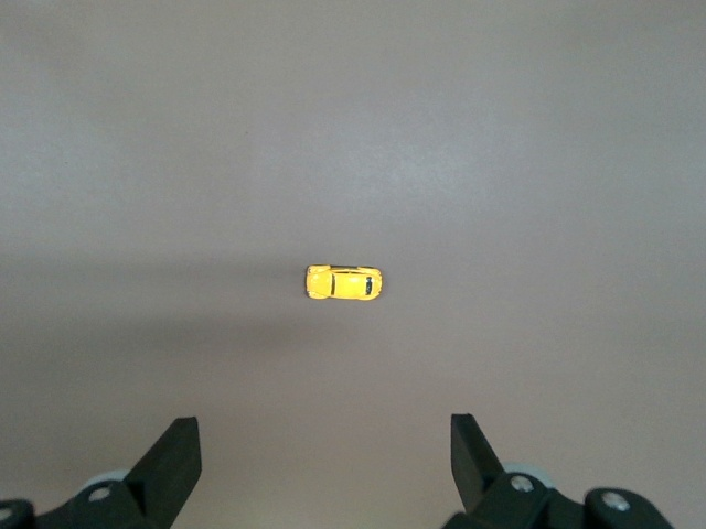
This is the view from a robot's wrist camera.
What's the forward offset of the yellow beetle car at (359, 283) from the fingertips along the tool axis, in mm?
About 431 millimeters, forward only.
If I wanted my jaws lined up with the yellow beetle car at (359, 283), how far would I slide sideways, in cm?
My estimate is 2.0 centimeters right.
